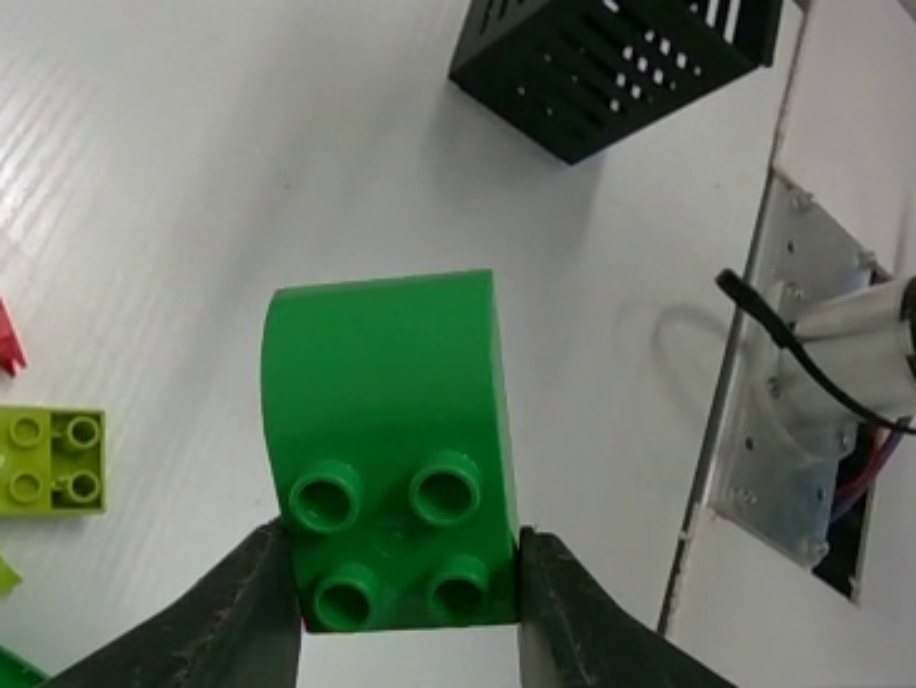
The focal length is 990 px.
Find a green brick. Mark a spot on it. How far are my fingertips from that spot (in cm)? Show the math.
Where the fingertips would meet: pixel (408, 553), depth ≈ 14.9 cm
Green brick: pixel (380, 372), depth ≈ 12.9 cm
Forward = object depth − fingertip depth = 12.9 − 14.9 = -2.0 cm
Right of the fingertips ≈ -0.3 cm
Down from the fingertips ≈ -2.6 cm
Distance = √(forward² + right² + down²) = √((-2.0)² + (-0.3)² + (-2.6)²) = 3.3 cm
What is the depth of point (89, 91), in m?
0.328
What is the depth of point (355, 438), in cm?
13.1
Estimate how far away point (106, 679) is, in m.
0.089
